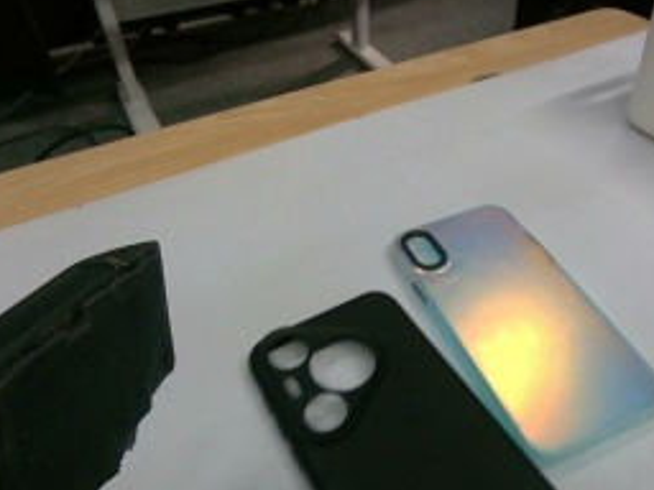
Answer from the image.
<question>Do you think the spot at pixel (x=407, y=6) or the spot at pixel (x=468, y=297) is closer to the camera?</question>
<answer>the spot at pixel (x=468, y=297)</answer>
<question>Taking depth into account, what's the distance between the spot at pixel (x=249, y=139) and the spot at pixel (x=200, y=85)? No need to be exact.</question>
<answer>1471 millimetres</answer>
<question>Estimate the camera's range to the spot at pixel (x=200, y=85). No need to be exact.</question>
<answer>1810 millimetres</answer>
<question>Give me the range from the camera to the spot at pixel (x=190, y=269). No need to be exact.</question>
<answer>310 millimetres</answer>
